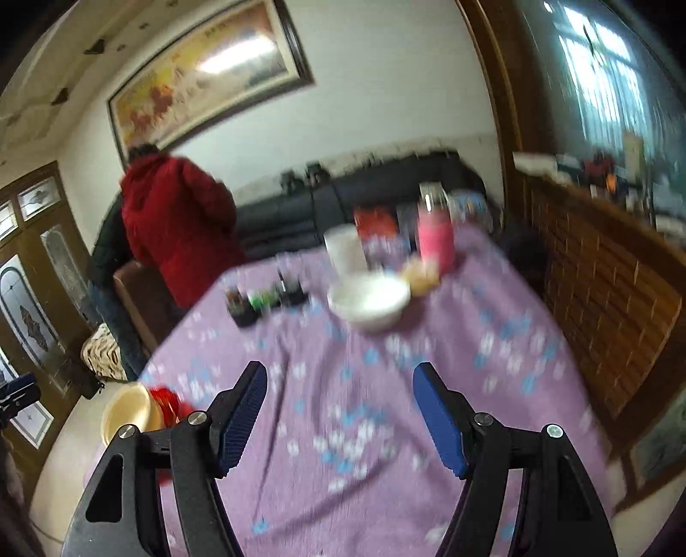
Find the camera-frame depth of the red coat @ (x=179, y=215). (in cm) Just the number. 87
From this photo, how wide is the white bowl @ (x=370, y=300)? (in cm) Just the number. 15
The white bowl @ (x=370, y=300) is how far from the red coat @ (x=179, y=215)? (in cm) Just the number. 84
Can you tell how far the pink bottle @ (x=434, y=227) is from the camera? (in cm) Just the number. 50
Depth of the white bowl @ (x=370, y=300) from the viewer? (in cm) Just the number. 53
